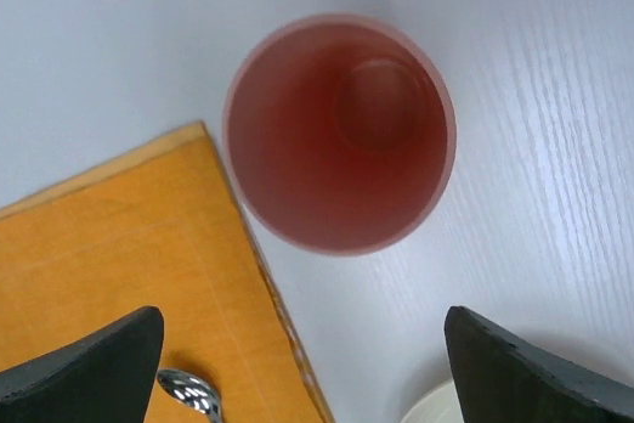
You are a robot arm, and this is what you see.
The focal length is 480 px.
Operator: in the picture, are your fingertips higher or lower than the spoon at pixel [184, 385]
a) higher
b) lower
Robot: a
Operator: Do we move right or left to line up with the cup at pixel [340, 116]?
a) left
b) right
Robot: b
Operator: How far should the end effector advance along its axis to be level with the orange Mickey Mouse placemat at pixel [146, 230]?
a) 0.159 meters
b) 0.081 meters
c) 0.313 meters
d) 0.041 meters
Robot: a
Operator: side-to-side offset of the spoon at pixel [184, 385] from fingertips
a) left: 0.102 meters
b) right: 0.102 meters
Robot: a
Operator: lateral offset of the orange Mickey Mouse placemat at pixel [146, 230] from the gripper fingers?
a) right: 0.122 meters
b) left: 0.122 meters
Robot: b
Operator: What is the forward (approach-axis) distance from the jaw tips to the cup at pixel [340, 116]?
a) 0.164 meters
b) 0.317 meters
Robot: a
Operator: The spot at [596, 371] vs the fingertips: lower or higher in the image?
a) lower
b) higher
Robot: a
